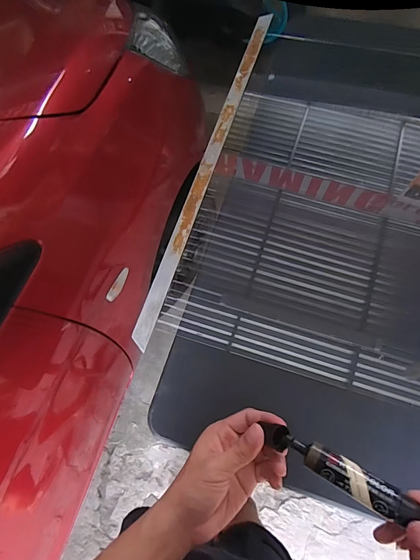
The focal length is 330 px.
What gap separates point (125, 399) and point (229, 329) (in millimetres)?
1352

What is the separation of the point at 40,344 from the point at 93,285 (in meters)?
0.169

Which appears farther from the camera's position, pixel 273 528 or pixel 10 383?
pixel 273 528

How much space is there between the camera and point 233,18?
165.7cm

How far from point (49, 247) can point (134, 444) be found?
0.932 meters

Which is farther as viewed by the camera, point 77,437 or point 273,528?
point 273,528

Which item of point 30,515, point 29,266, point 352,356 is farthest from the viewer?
point 352,356

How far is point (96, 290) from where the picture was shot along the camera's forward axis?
787 millimetres

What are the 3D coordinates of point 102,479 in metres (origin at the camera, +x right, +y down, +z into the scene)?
(-0.399, 0.742, 1.245)

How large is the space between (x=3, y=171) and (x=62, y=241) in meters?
0.172

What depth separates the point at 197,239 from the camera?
2.947 meters

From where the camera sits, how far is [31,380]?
689 millimetres

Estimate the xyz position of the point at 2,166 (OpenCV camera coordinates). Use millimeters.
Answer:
(-348, -190, 562)

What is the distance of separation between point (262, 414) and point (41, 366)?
542 millimetres

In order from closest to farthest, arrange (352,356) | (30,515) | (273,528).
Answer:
(30,515) → (273,528) → (352,356)

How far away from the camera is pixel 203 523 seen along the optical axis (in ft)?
1.005

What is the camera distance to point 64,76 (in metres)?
0.682

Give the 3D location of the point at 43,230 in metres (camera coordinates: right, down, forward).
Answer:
(-0.325, -0.096, 0.651)

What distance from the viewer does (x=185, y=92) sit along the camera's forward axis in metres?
1.143

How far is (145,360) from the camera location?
1.364m

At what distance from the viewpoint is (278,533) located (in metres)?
1.167

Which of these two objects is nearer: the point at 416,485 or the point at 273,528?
the point at 416,485

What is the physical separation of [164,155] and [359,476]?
1.001 meters
